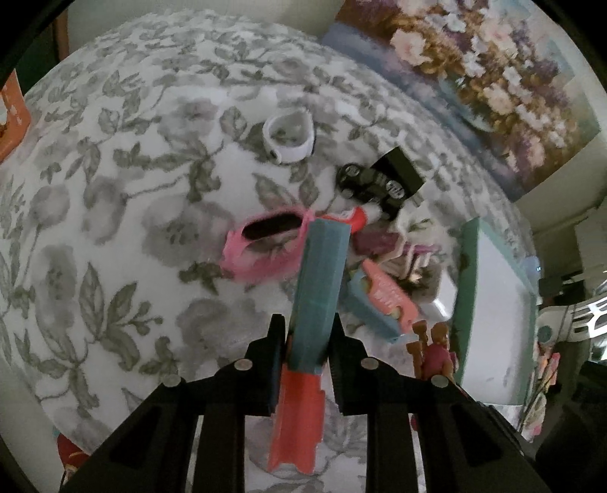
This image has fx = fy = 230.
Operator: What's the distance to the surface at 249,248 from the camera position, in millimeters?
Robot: 164mm
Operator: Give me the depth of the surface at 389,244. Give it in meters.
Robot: 0.181m
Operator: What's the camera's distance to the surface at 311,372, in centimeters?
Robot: 9.3cm
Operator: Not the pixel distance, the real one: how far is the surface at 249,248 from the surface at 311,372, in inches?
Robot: 4.0in
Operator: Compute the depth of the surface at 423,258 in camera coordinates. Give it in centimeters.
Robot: 19.6cm
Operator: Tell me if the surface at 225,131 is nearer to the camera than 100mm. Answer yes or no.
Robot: no
